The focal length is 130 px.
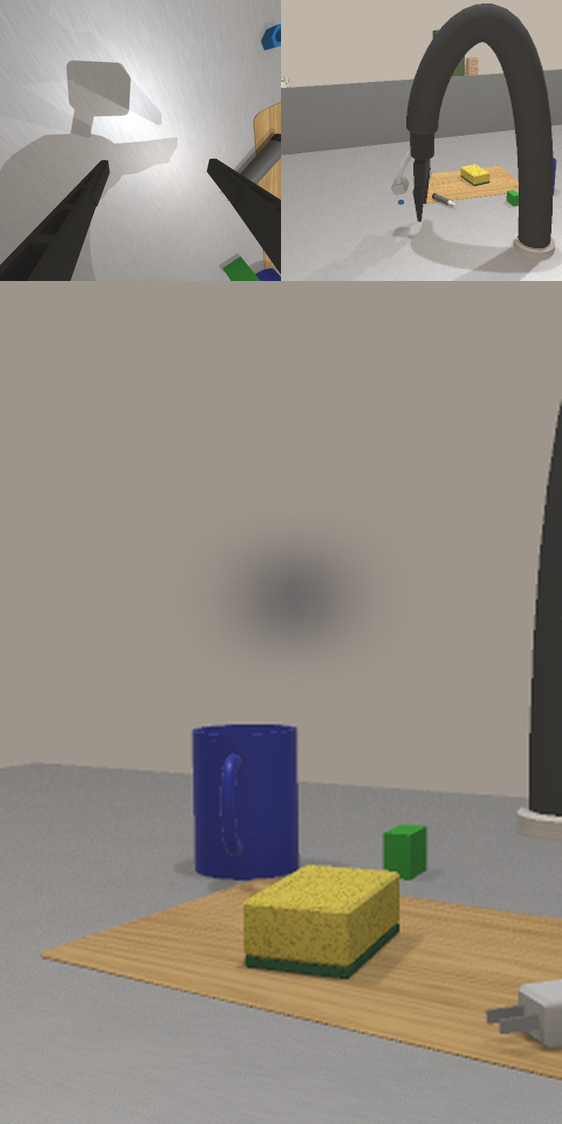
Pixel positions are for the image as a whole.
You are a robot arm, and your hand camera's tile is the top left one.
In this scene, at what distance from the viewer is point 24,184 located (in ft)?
0.364

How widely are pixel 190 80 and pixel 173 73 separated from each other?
0.017m

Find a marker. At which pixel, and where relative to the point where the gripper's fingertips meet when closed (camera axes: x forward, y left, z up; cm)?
(264, 160), offset (5.9, -12.6, -0.5)

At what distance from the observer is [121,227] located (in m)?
0.148

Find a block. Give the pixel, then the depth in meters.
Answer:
[239, 271], 0.209 meters

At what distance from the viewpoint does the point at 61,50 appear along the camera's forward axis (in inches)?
3.49

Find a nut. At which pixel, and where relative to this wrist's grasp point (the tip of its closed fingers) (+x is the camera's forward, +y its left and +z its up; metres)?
(270, 37), offset (0.025, -0.099, 0.104)

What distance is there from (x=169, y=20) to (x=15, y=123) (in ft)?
0.460

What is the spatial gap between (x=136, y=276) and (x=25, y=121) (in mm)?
238

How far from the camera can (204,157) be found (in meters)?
0.142

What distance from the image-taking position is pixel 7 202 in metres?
0.113

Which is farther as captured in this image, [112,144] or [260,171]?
[260,171]

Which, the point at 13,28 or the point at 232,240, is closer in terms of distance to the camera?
the point at 13,28

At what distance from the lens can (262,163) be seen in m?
0.142

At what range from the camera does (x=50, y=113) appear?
99mm

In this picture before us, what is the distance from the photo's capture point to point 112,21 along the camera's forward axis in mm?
90

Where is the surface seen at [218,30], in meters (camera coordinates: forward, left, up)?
(0.106, -0.065, 0.091)

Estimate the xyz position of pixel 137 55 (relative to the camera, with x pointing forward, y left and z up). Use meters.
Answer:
(0.099, 0.002, 0.066)

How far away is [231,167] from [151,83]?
13.8cm

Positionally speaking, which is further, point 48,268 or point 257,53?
point 257,53
